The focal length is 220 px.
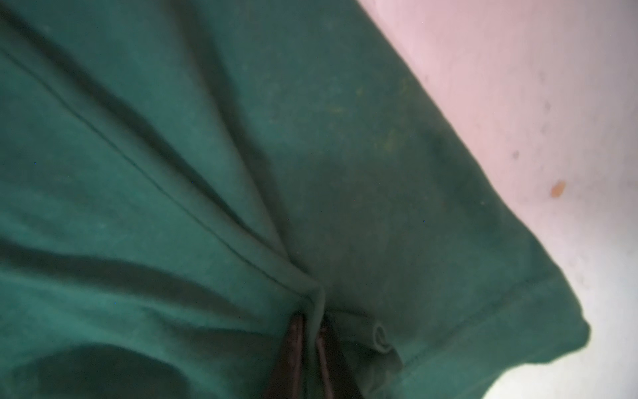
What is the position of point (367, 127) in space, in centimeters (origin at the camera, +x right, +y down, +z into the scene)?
(2.3, -2.6, 8.8)

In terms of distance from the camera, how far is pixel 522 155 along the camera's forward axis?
9.7 cm

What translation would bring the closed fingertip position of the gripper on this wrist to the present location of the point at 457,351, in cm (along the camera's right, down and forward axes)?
(6.7, 1.3, 0.4)

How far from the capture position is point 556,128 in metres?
0.096

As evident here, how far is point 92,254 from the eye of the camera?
80mm

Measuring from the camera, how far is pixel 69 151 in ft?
0.245

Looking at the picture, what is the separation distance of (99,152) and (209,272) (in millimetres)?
54

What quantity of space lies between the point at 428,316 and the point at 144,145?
12.8 centimetres

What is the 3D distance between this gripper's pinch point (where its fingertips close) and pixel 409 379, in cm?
5.3

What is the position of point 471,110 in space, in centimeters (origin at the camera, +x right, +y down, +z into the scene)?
(6.8, -3.4, 9.3)

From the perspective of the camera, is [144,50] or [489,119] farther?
[489,119]

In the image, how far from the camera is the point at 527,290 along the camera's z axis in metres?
0.095

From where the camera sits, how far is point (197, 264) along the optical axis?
85 mm

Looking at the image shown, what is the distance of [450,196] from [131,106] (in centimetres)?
12.4

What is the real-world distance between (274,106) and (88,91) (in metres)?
0.061

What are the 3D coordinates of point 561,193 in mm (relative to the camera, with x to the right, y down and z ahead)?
(114, -2, 100)

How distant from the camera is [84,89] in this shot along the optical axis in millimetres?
74

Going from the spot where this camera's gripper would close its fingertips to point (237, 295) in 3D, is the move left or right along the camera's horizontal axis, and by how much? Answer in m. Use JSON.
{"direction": "left", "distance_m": 0.027}

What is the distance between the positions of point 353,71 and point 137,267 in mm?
106

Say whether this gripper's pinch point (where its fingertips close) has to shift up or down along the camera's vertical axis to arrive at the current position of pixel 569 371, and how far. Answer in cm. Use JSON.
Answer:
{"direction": "down", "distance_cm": 3.2}

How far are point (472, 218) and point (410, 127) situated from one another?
45mm

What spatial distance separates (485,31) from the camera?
0.089 meters

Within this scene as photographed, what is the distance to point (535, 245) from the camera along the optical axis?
0.318 ft
